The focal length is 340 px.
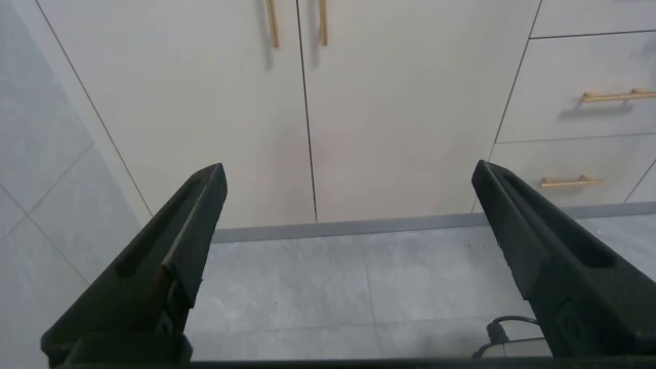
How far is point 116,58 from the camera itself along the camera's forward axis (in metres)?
0.575

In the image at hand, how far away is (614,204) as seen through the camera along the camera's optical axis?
95.3 cm

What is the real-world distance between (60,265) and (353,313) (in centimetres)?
60.3

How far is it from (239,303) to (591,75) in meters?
0.926

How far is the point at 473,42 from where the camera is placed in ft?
1.928

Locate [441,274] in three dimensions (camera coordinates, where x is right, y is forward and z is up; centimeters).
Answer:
(30.5, 87.2, -22.5)

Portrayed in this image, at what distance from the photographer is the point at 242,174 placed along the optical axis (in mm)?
759

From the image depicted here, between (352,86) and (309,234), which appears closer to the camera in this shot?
(352,86)

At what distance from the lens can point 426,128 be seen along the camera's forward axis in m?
0.702

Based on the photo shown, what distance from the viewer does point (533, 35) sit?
585 mm

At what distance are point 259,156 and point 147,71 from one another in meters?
0.264

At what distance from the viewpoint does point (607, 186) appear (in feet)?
2.792

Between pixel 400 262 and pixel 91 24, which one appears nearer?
pixel 91 24

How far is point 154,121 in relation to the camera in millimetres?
659

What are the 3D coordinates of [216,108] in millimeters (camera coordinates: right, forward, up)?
(-212, 648, 158)

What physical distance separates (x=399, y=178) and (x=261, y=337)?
492 millimetres

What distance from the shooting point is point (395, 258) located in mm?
923

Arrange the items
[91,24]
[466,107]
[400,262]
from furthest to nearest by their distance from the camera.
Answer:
[400,262] → [466,107] → [91,24]

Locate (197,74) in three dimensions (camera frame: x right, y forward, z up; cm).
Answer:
(-23.2, 60.2, 20.8)

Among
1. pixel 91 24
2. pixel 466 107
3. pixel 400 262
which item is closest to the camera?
pixel 91 24

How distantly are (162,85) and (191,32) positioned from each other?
0.120 meters

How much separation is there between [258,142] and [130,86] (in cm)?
25.6
